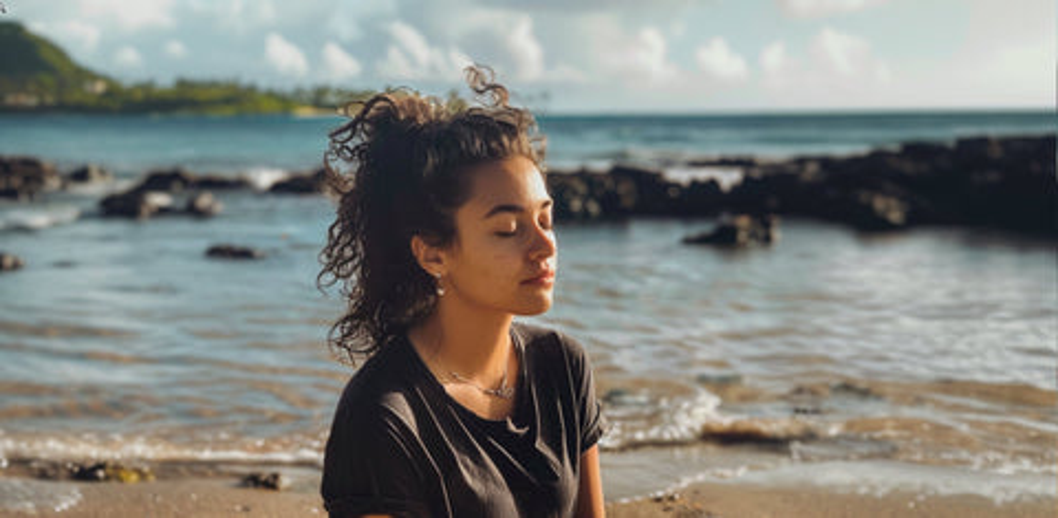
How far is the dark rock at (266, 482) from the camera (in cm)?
464.5
